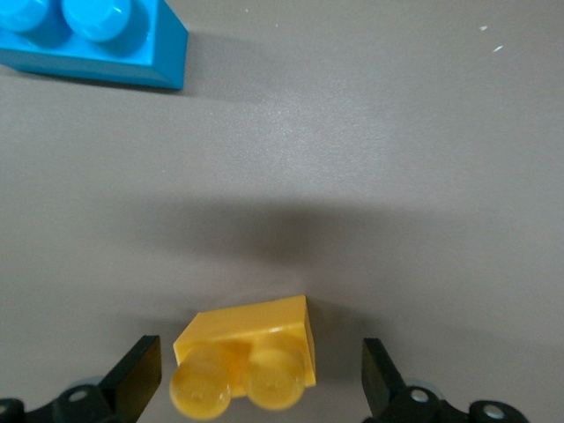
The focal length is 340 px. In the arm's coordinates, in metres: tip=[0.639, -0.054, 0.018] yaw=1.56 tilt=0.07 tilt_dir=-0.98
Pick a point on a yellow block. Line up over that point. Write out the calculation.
Yellow block: pixel (251, 350)
Where the gripper would land: (263, 344)
Gap right in the image ≈ -0.004 m
Gap up in the image ≈ 0.002 m
Image right, in the arm's axes = (cos(yaw), sin(yaw)) = (cos(1.56), sin(1.56)) = (0.011, 1.000)
Image up, in the arm's axes = (-sin(yaw), cos(yaw)) = (-1.000, 0.011)
Move = gap right × image right + gap up × image up = -0.004 × (0.011, 1.000) + 0.002 × (-1.000, 0.011) = (-0.002, -0.004) m
Target = tip + move = (0.639, -0.054) + (-0.002, -0.004) = (0.637, -0.058) m
Distance to move = √((-0.002)² + (-0.004)²) = 0.004 m
Lined up before the move (within 0.02 m)? 0.004 < 0.02, so yes
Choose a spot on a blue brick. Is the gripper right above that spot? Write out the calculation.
Blue brick: pixel (71, 39)
Where the gripper would land: (263, 344)
Gap right in the image ≈ -0.077 m
Gap up in the image ≈ 0.139 m
Image right, in the arm's axes = (cos(yaw), sin(yaw)) = (cos(1.56), sin(1.56)) = (0.011, 1.000)
Image up, in the arm's axes = (-sin(yaw), cos(yaw)) = (-1.000, 0.011)
Move = gap right × image right + gap up × image up = -0.077 × (0.011, 1.000) + 0.139 × (-1.000, 0.011) = (-0.140, -0.075) m
Target = tip + move = (0.639, -0.054) + (-0.140, -0.075) = (0.499, -0.129) m
Distance to move = √((-0.140)² + (-0.075)²) = 0.159 m
Lined up (within 0.02 m)? 0.159 ≥ 0.02, so no
